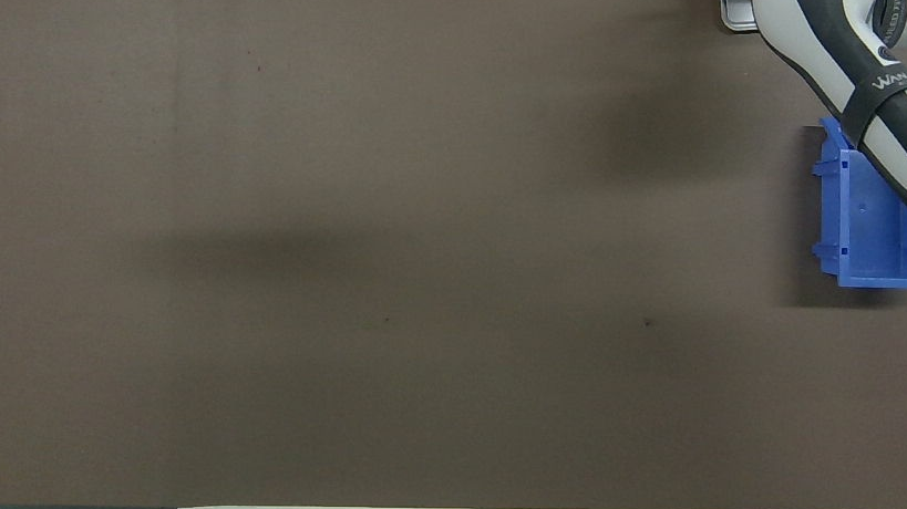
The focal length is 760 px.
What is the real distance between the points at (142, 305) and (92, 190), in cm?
14.0
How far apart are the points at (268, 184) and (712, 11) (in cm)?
54.0
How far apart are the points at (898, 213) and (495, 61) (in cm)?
48.1
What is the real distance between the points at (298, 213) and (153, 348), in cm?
20.8
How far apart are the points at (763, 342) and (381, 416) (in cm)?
42.7
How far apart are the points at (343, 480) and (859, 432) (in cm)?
56.2
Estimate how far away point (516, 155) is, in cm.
85.2
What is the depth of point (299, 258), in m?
0.842
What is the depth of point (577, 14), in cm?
87.3
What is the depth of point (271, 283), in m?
0.841
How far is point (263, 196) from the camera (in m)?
0.847
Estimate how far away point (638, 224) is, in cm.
84.5
